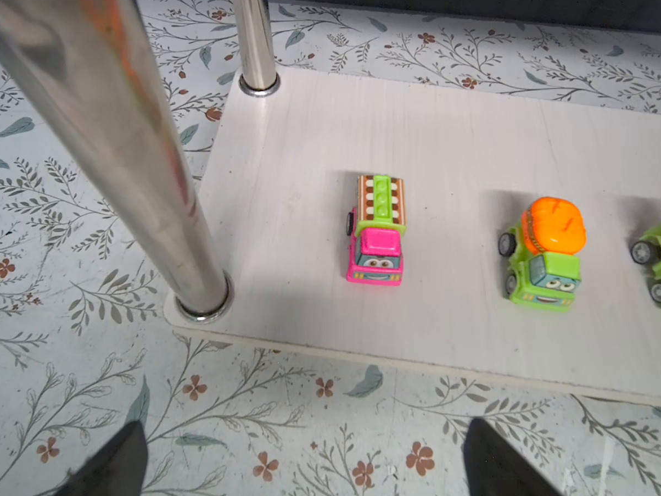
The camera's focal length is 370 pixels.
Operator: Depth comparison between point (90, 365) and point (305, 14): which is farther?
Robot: point (305, 14)
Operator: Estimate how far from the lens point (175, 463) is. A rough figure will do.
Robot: ~0.22 m
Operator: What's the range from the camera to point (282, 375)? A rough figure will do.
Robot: ~0.25 m
